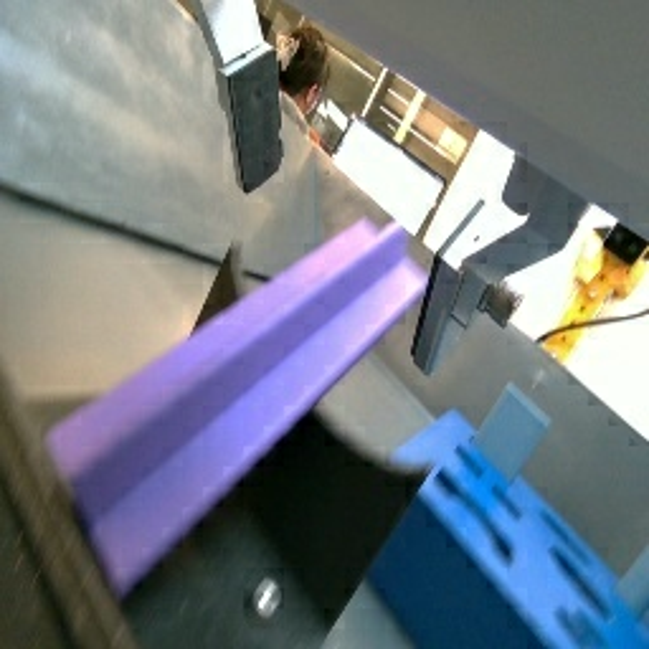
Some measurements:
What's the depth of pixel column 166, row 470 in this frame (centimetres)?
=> roughly 11.4 cm
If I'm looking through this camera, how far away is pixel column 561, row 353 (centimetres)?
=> roughly 56.0 cm
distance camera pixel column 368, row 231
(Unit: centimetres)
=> roughly 19.4 cm
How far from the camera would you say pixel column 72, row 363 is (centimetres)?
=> roughly 18.6 cm
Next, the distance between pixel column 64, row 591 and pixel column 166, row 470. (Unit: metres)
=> roughly 0.034 m
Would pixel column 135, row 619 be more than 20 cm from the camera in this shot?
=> no
